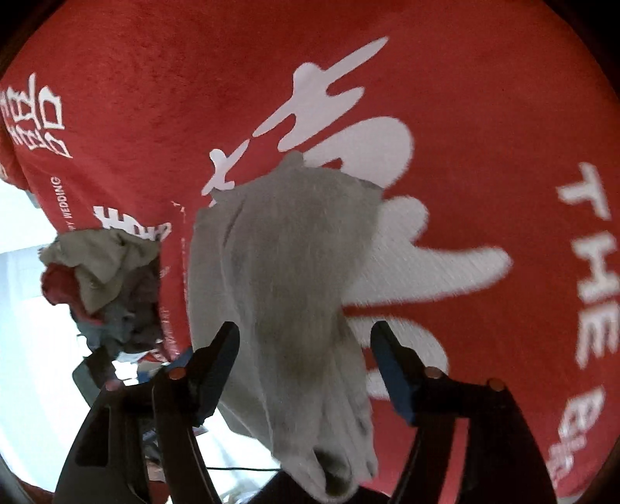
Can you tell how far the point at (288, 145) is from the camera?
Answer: 0.219 metres
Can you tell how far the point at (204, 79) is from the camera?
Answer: 0.195 metres
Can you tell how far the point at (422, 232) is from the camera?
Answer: 0.130 metres
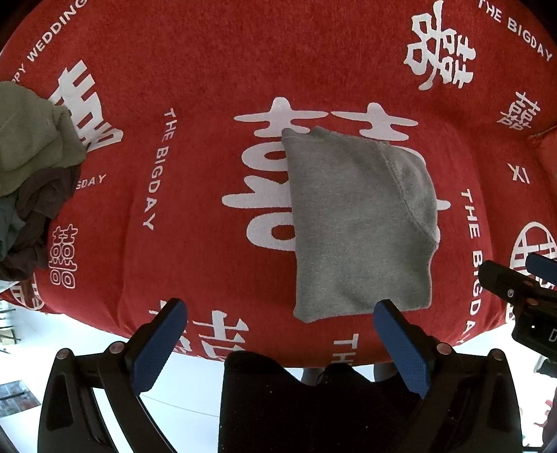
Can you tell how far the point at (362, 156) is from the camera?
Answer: 0.322 metres
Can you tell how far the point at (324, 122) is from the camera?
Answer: 0.396 metres
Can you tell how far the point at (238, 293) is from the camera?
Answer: 0.331 metres
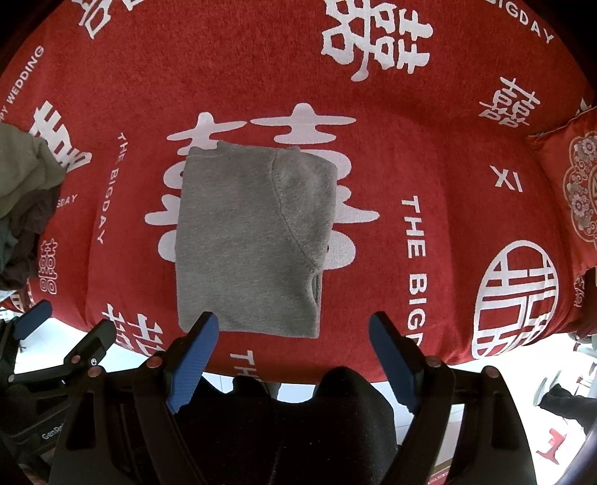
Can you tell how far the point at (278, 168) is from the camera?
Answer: 0.305 metres
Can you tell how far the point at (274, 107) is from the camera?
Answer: 0.378 metres
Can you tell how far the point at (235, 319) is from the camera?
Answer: 0.299 metres
